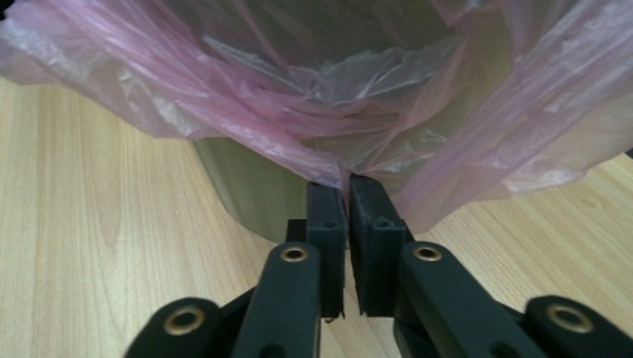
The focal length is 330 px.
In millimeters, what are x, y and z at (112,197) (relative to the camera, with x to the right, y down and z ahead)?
(-131, 12, 208)

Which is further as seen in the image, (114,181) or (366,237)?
(114,181)

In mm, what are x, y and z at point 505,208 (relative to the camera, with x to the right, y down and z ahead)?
(129, 20, 220)

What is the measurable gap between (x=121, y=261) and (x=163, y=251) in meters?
0.02

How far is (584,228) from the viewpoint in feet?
0.70

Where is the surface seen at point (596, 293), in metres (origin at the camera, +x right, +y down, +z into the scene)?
(0.162, 0.066, 0.186)

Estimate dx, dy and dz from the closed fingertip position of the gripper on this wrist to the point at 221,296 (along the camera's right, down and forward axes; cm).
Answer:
(-5.9, 5.6, 6.1)

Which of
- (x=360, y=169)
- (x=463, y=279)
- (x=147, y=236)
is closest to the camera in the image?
(x=463, y=279)

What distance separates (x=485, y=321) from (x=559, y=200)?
22.7cm

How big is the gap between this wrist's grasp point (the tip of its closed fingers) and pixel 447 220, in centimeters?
12.7

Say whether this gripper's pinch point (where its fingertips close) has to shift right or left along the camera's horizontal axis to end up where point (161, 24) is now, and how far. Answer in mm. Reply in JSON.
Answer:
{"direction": "left", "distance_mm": 49}

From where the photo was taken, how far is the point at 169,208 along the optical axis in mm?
206

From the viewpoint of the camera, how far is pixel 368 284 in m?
0.08

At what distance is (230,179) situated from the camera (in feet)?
0.53

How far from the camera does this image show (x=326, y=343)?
6.39 inches

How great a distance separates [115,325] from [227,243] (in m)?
0.07

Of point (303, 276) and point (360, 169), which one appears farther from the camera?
point (360, 169)

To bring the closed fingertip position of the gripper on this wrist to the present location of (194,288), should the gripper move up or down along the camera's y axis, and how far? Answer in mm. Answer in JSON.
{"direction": "down", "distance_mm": 53}

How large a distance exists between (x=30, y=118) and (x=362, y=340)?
0.949 ft

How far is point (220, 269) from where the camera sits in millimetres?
183

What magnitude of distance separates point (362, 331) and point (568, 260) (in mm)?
138

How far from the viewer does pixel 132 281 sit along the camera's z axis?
176 mm

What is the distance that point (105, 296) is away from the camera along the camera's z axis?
171 millimetres

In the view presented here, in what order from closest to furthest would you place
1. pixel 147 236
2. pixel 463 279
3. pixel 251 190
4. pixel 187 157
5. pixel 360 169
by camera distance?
1. pixel 463 279
2. pixel 360 169
3. pixel 251 190
4. pixel 147 236
5. pixel 187 157

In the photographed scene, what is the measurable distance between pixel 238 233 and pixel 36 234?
118 mm

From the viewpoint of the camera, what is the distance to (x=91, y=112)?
10.13 inches

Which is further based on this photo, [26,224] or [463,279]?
[26,224]
